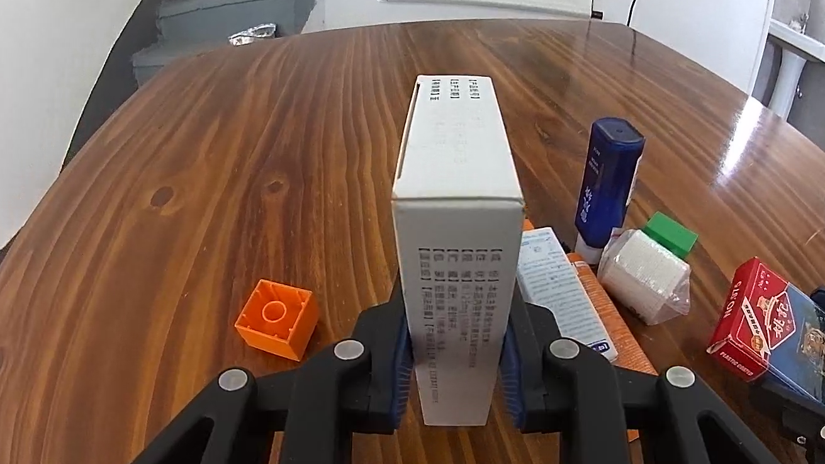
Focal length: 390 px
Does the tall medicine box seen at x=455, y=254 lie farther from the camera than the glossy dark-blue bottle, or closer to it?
closer

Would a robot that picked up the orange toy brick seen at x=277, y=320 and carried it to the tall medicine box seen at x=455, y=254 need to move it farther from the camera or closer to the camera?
closer

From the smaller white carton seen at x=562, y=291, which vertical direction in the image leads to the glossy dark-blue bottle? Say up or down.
up

